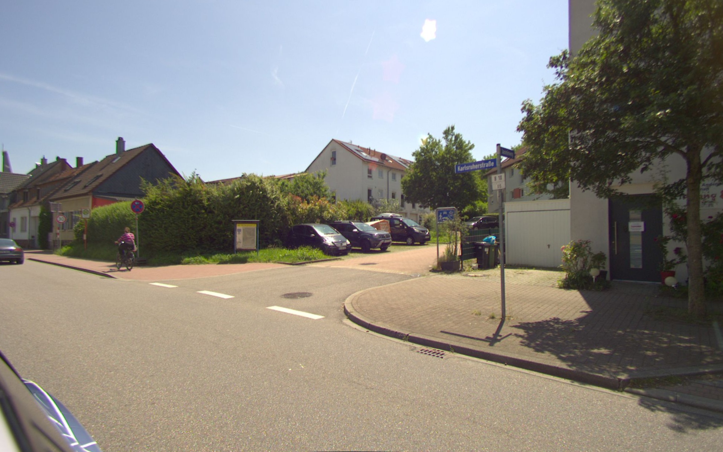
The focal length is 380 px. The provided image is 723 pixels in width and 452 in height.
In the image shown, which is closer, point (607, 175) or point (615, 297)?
point (607, 175)

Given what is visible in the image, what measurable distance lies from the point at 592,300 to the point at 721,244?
2542 mm

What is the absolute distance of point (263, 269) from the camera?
14.3 metres

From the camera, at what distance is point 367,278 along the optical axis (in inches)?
439

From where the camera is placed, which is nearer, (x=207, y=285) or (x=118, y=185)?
(x=207, y=285)

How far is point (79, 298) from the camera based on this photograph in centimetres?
883

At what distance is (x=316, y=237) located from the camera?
19.1 m

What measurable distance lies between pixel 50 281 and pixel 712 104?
55.7 feet

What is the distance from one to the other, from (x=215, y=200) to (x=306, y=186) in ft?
37.4

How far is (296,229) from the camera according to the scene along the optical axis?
2029 centimetres

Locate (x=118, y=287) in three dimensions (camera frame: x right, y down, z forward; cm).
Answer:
(-689, 177, 1088)

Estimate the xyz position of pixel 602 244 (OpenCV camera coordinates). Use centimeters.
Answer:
(620, 48, 945)

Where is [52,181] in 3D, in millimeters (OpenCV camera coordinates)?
(-32149, -4420, 39808)

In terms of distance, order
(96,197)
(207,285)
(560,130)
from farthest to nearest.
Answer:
(96,197) → (207,285) → (560,130)

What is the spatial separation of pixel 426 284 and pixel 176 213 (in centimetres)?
1313

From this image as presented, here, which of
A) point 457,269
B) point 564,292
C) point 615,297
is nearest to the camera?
point 615,297

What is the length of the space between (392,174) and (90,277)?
43.4 metres

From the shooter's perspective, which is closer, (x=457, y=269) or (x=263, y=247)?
(x=457, y=269)

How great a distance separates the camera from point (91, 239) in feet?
81.3

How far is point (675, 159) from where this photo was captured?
8.55 m

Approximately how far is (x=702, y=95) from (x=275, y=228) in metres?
18.8

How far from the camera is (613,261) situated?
9.38 meters

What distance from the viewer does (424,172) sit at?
42.3m
